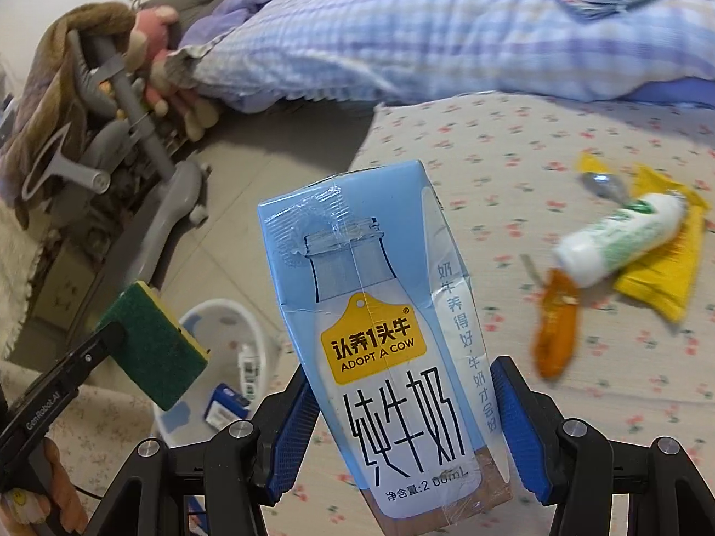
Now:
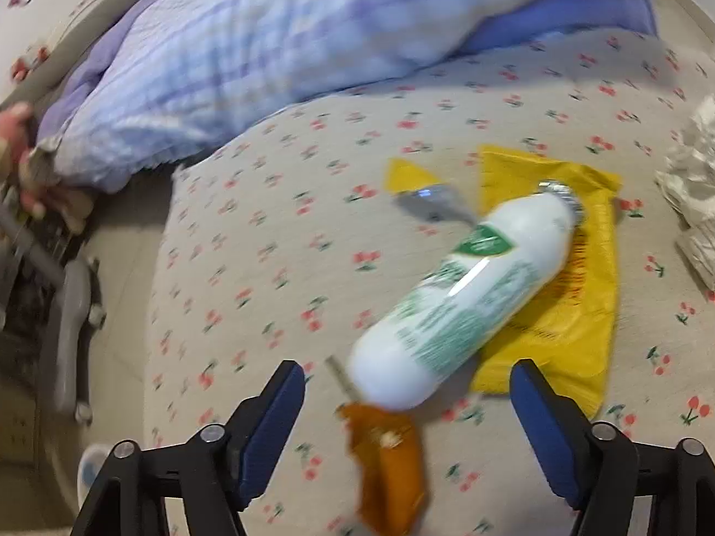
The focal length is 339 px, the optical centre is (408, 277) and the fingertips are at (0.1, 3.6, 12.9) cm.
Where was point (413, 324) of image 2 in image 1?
[601, 234]
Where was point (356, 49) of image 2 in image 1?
[562, 72]
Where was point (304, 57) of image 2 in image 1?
[519, 62]
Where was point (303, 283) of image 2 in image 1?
[510, 207]
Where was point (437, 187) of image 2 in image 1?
[609, 177]
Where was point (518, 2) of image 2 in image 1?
[672, 78]
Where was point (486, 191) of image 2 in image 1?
[636, 187]
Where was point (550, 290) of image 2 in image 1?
[662, 250]
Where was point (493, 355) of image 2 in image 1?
[628, 273]
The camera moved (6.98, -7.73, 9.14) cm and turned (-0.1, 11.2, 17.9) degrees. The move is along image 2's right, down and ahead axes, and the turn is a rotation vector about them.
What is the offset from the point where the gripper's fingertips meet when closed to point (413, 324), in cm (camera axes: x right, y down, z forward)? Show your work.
Match in image 1: (601, 234)
Lens distortion: too large to triangulate
Depth by eye ≈ 12.3 cm
Right of the camera = (x - centre x) * depth / focal length = (413 - 408) * 12.3 / 339 = 0.2 cm
Down from the camera = (y - centre y) * depth / focal length = (324 - 277) * 12.3 / 339 = 1.7 cm
Offset = (right, down, depth) - fingertips = (0.2, 1.7, 12.3) - (0.1, 3.6, 12.9) = (0.1, -1.9, -0.6) cm
Between the fingers? no
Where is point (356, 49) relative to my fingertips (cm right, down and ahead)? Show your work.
Match in image 1: (562, 72)
Lens distortion: too large to triangulate
Depth by eye ≈ 20.9 cm
Right of the camera ≈ -3.9 cm
Down from the camera ≈ -17.0 cm
Offset = (right, down, depth) - fingertips = (-3.9, -17.0, 20.9) - (0.1, 3.6, 12.9) = (-4.0, -20.6, 8.0) cm
Between the fingers? no
